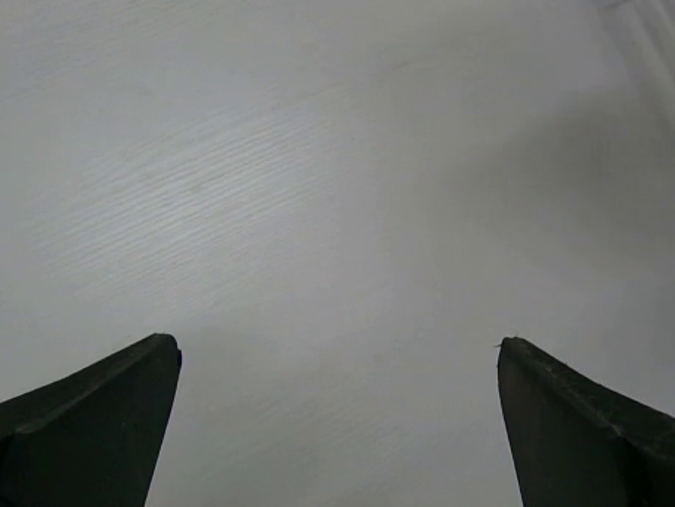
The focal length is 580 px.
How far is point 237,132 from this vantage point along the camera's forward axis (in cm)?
40.5

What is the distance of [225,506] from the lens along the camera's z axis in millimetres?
366

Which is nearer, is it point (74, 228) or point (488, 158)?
point (74, 228)

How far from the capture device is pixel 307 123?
416mm

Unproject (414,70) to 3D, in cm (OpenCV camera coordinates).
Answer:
(5.8, -13.6, 43.7)

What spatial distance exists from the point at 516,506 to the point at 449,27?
1.177ft

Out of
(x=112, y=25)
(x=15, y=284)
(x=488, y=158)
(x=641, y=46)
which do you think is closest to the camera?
(x=15, y=284)

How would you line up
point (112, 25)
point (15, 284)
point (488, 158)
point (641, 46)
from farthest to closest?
point (641, 46), point (488, 158), point (112, 25), point (15, 284)

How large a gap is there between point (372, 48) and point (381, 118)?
54 millimetres

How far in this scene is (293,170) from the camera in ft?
1.34

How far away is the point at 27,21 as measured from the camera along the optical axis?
0.39 meters

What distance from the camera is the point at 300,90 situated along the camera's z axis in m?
0.42

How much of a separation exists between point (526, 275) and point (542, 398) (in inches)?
13.18

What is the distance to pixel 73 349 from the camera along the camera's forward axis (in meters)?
0.36

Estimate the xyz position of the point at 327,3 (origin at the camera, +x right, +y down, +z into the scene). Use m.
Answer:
(-0.007, -0.182, 0.432)

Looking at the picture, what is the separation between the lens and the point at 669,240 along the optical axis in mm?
456

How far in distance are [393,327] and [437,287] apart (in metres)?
0.04

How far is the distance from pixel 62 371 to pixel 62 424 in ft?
0.98

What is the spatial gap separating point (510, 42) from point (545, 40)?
3.1 centimetres

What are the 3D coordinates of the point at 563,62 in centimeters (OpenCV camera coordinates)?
(18.0, -15.1, 46.2)

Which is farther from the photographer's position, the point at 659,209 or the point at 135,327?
the point at 659,209

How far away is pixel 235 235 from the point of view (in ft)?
1.29

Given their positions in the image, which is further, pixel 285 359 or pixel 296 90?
pixel 296 90
